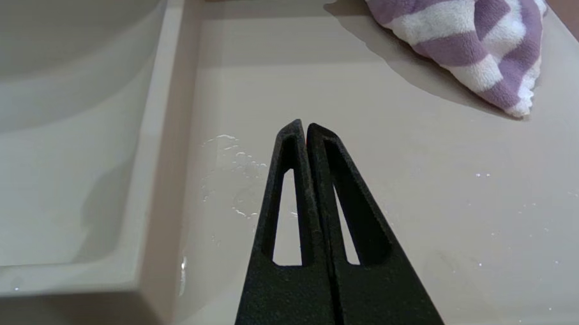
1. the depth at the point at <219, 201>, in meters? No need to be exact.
I'd estimate 0.29 meters.
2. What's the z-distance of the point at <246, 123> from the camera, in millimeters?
That's 333 millimeters.
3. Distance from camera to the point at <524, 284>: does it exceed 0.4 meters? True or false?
false
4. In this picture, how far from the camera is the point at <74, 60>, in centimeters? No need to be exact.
About 40 centimeters.
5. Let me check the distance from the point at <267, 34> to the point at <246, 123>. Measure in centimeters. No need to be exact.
Approximately 12 centimeters.
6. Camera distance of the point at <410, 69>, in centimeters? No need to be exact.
I'd estimate 37 centimeters.
